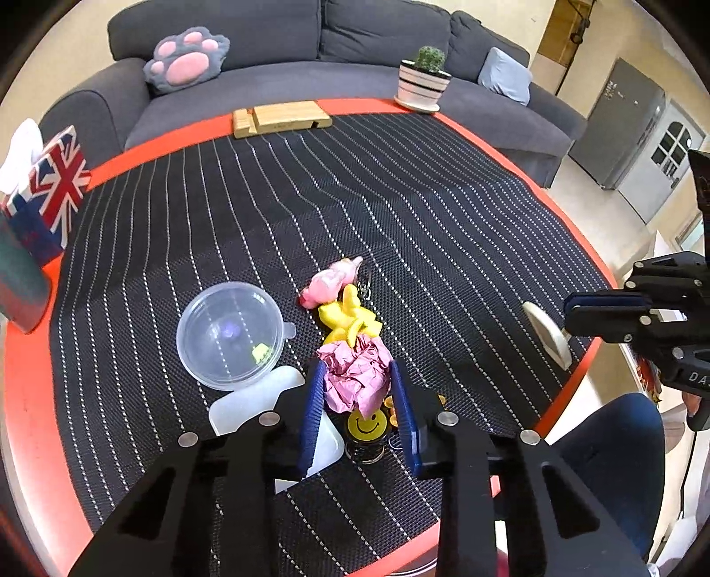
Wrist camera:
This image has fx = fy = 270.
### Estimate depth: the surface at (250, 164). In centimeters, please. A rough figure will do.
It's roughly 24 cm from the lens.

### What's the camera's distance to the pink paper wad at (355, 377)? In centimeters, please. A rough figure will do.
I'd estimate 11 cm.

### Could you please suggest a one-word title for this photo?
Tabletop

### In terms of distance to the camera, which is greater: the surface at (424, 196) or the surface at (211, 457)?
That would be the surface at (424, 196).

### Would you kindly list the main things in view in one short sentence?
There is a grey sofa with cushions, a potted cactus, a wooden block, a Union Jack tissue box, plastic containers, small colourful trinkets and a crumpled pink wad on a table.

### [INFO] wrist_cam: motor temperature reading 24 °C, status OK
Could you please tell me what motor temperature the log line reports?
24 °C

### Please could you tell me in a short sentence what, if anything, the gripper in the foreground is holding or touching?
The gripper has a crumpled pink wad that looks like paper between its blue-tipped jaws.

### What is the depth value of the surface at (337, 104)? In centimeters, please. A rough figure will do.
It's roughly 37 cm from the lens.

